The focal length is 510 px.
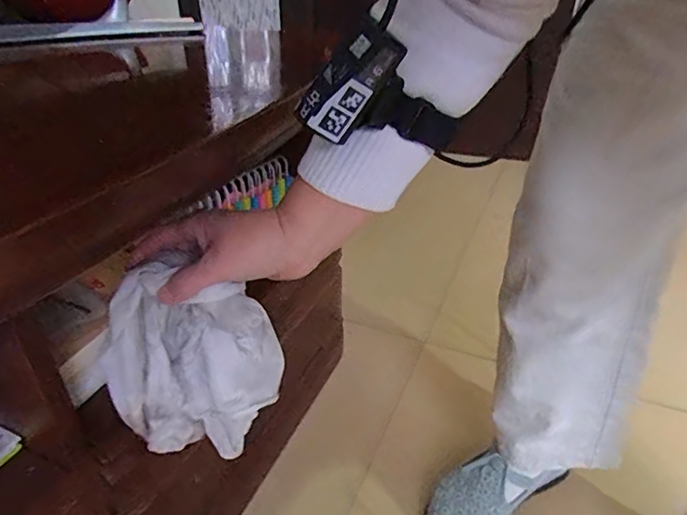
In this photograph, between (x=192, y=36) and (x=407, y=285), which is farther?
(x=407, y=285)

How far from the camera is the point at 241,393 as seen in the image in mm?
422

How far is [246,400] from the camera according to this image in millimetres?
424

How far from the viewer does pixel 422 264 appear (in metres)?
1.165

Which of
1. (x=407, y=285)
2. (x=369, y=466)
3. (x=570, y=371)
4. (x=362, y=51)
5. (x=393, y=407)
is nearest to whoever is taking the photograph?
(x=362, y=51)

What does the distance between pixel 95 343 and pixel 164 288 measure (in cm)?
13.2

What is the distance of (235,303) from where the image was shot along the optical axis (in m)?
0.402

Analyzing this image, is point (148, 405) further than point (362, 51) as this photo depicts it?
Yes

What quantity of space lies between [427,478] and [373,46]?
0.628 m

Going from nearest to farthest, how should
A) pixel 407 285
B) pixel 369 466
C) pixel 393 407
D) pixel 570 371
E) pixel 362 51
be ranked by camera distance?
pixel 362 51
pixel 570 371
pixel 369 466
pixel 393 407
pixel 407 285

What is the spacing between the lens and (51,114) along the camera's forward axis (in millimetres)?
694

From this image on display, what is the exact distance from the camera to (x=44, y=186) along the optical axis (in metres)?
0.768

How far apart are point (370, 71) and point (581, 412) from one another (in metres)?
0.495

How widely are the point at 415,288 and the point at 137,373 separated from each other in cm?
79.3

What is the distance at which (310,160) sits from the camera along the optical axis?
0.357 metres

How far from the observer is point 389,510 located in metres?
0.680

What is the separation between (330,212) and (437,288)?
0.824 metres

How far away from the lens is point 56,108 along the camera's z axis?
691 millimetres

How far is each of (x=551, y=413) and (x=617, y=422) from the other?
0.300ft

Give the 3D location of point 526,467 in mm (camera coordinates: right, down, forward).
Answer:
(230, 264, 633)

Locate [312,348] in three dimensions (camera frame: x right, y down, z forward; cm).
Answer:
(-4.7, 14.0, 77.9)

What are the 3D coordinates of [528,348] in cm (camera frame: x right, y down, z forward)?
(19.9, 9.8, 54.4)
